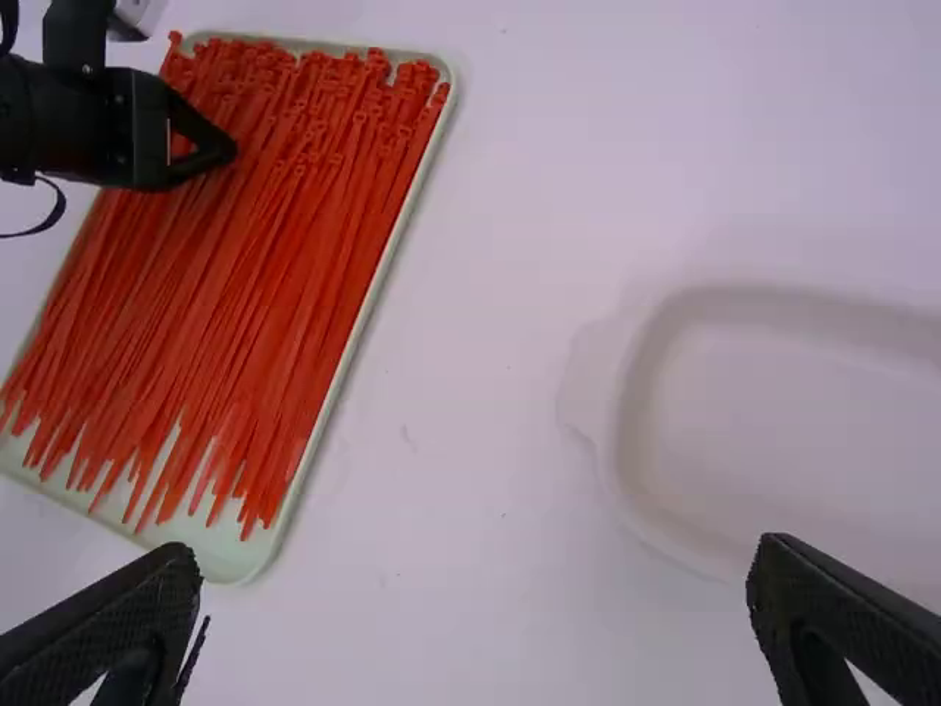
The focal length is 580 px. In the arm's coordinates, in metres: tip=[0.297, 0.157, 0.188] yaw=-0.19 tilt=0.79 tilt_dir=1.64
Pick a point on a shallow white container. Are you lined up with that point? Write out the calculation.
Shallow white container: at (780, 427)
Going straight down, the gripper lands at: (586, 549)
Gap right in the picture ≈ 0.102 m
Gap up in the picture ≈ 0.058 m
Picture right, in the arm's axes = (cos(yaw), sin(yaw)) = (cos(-0.19), sin(-0.19)) = (0.982, -0.189)
Picture up, in the arm's axes = (-sin(yaw), cos(yaw)) = (0.189, 0.982)
Move = gap right × picture right + gap up × picture up = 0.102 × (0.982, -0.189) + 0.058 × (0.189, 0.982) = (0.111, 0.038) m
New position = tip + move = (0.297, 0.157) + (0.111, 0.038) = (0.408, 0.195) m
Length of the move = √(0.111² + 0.038²) = 0.117 m
Lined up (within 0.02 m)? 0.117 ≥ 0.02, so no
